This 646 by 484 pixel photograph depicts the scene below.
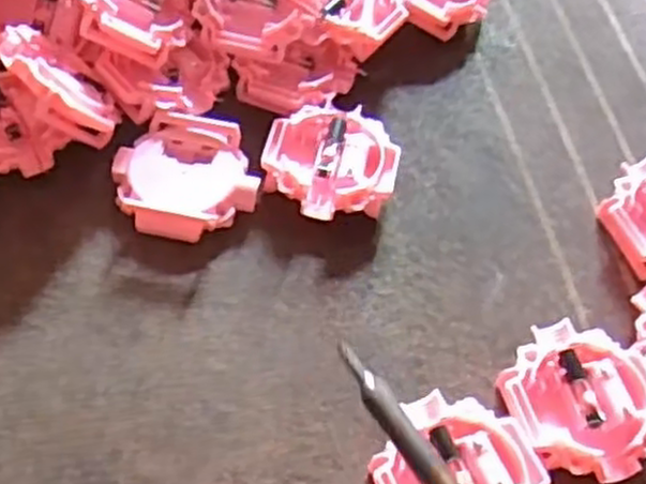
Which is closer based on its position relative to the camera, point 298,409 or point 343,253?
point 298,409

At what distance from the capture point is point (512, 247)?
33.0 centimetres

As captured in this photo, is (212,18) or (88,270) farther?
(212,18)

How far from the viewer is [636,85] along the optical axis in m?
0.384

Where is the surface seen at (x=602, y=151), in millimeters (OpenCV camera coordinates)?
(121, -39, 359)

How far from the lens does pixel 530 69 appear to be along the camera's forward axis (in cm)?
38.4

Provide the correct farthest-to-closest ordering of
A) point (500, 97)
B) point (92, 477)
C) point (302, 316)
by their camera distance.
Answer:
1. point (500, 97)
2. point (302, 316)
3. point (92, 477)

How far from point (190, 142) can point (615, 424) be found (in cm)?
18.6

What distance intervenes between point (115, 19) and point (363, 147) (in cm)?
11.0

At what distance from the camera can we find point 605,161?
14.00 inches

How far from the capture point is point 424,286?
315 mm

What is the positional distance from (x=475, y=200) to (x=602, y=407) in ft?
0.321

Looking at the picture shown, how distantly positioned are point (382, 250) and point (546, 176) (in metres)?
0.082

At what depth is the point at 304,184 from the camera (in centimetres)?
31.9

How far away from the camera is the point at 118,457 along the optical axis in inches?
10.51

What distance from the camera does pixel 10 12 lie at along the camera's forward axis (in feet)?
1.109

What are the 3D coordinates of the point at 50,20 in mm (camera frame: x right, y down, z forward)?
(-114, -93, 338)

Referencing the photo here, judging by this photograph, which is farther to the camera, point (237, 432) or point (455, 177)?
point (455, 177)

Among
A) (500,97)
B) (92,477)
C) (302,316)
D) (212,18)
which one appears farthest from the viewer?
(500,97)

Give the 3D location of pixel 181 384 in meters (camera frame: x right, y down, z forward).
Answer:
(-0.049, 0.049, 0.282)

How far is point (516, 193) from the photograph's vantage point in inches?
13.51

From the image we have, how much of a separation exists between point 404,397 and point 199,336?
0.248ft

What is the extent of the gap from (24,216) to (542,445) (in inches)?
8.15
